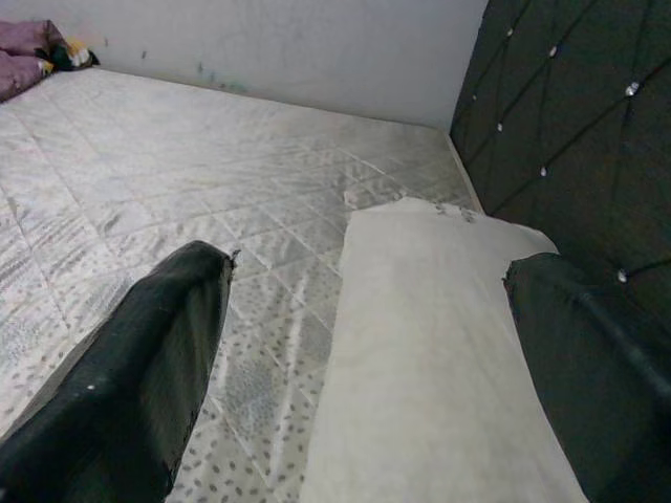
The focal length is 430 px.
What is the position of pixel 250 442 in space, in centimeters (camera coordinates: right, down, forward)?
(-9.2, 21.0, 46.1)

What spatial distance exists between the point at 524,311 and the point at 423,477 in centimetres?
26.8

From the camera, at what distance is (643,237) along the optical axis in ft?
1.61

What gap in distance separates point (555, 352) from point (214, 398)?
47.6 cm

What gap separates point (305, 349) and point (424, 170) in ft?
2.28

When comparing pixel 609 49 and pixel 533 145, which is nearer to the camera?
pixel 609 49

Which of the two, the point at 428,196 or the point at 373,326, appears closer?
the point at 373,326

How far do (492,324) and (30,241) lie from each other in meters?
0.68

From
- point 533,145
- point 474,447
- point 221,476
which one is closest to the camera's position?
point 474,447

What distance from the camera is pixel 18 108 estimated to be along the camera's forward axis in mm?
1056

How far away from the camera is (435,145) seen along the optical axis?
127.1 cm

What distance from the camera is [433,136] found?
4.342ft

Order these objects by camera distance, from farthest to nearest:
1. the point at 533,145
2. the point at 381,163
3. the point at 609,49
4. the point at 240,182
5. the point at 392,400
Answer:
the point at 381,163
the point at 240,182
the point at 533,145
the point at 609,49
the point at 392,400

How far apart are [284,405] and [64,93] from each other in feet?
3.73

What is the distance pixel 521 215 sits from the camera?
2.592ft

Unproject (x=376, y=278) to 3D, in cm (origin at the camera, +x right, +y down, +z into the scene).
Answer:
(5.1, 3.6, 52.1)

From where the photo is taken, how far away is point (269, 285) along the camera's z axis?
2.198ft

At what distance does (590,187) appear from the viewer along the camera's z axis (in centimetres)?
59.9

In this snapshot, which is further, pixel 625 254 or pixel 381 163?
pixel 381 163

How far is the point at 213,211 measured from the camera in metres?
0.81

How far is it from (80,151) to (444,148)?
3.077ft

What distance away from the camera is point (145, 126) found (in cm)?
107.9

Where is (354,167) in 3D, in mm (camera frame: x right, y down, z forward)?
(49, -205, 1076)
